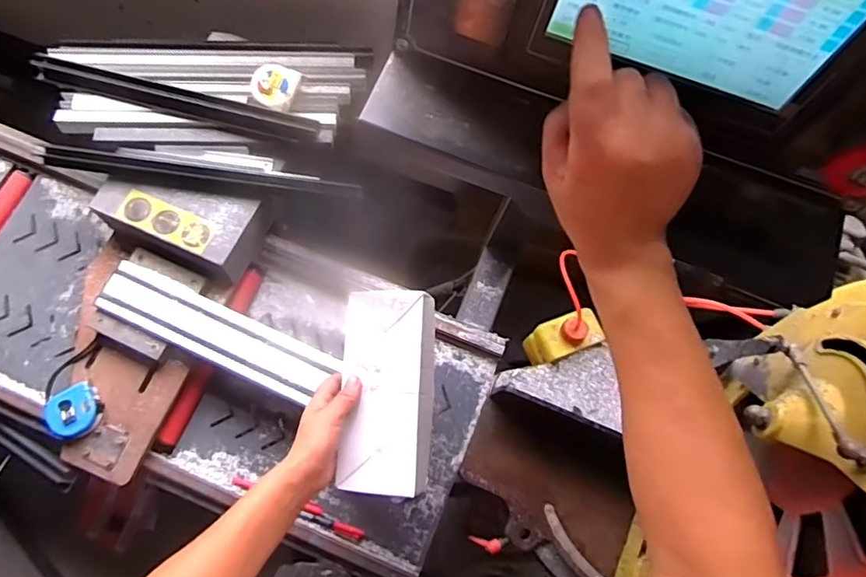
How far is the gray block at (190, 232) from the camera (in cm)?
81.0
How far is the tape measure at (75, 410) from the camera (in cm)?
74.0
